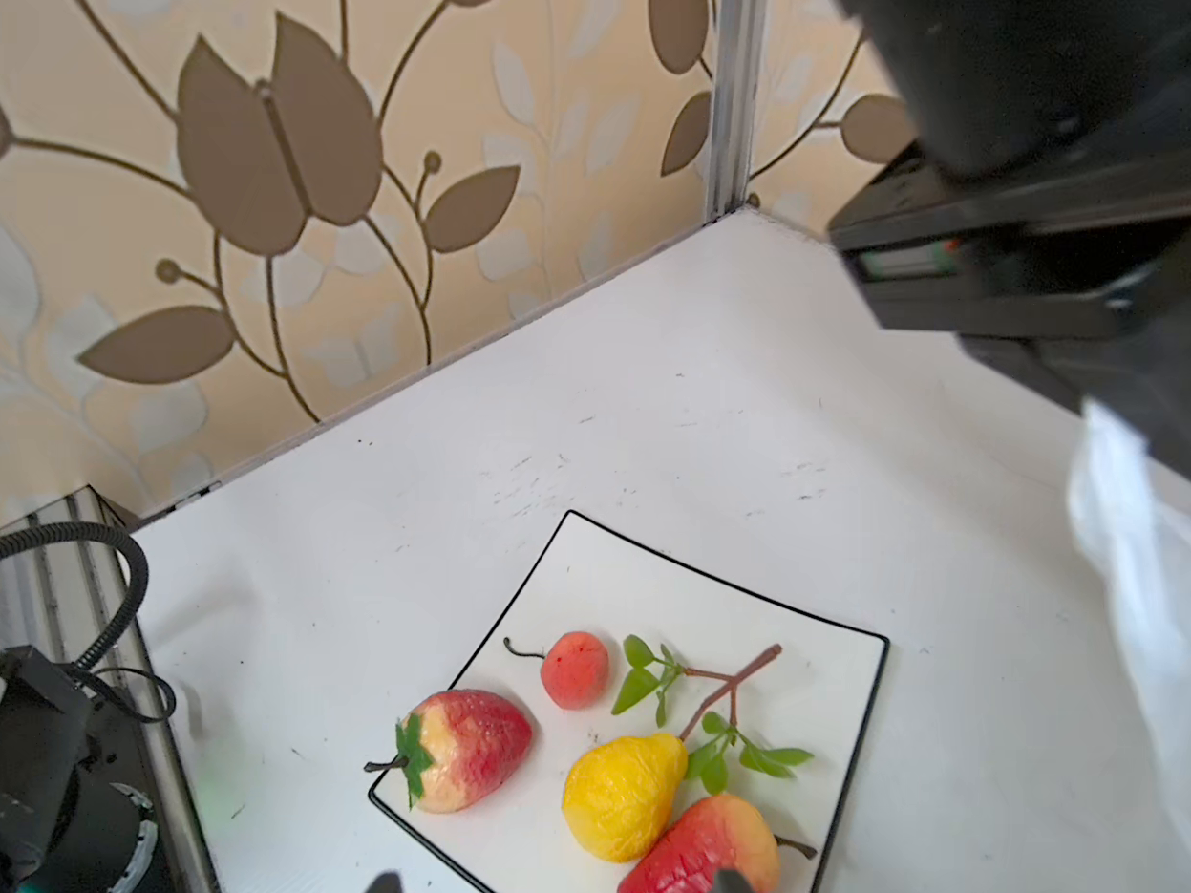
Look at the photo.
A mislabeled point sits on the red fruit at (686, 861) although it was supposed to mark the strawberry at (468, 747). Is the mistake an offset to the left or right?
right
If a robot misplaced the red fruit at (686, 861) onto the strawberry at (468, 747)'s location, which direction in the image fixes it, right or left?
right
